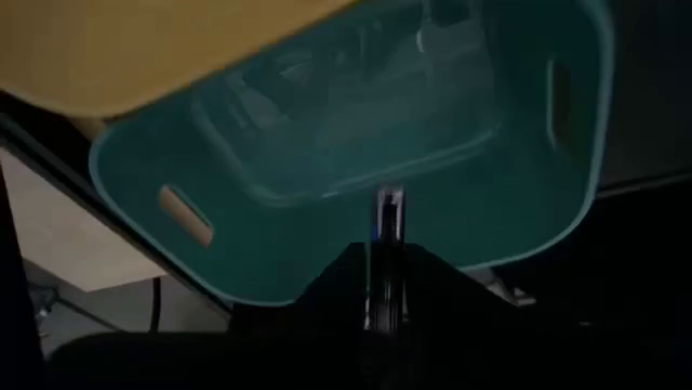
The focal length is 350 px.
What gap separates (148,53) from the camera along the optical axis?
0.094 metres

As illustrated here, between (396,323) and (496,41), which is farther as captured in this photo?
(496,41)

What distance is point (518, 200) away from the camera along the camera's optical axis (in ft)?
0.489

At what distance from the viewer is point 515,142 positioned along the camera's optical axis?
159mm

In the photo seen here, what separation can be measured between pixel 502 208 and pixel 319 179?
0.099 m

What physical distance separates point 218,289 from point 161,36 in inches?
4.84

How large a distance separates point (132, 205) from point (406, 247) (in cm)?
11.2

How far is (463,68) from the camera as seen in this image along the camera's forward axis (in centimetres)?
15.6

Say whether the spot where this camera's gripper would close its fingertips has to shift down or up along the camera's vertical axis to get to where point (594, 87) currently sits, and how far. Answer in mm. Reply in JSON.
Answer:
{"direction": "up", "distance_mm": 50}

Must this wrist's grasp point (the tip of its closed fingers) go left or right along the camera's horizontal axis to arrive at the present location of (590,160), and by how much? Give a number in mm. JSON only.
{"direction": "right", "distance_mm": 70}

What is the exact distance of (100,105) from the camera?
0.104 meters

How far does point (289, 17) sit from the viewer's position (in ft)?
0.290

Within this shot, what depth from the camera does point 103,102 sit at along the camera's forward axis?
10.3 cm

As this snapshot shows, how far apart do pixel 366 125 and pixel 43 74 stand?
0.410ft

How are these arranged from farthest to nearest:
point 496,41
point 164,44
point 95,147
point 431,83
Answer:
point 431,83
point 496,41
point 95,147
point 164,44

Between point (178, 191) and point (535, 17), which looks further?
point (178, 191)

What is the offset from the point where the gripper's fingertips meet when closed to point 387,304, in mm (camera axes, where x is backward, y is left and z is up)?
(-1, -2, -15)

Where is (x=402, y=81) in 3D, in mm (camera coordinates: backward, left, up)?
(-163, -25, 54)

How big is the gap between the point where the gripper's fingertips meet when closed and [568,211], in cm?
7.5

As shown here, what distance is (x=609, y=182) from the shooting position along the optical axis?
213 mm

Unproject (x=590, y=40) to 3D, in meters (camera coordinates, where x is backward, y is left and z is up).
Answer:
(-0.089, -0.062, 0.040)

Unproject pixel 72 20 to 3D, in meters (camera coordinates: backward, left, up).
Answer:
(-0.095, 0.075, 0.048)

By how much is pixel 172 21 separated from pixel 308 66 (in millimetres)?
73

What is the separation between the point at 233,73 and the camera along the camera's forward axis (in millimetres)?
160

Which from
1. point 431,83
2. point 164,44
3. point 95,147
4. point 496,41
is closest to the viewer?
point 164,44

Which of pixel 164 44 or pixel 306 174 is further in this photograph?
pixel 306 174

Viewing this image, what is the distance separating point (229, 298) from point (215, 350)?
0.154m
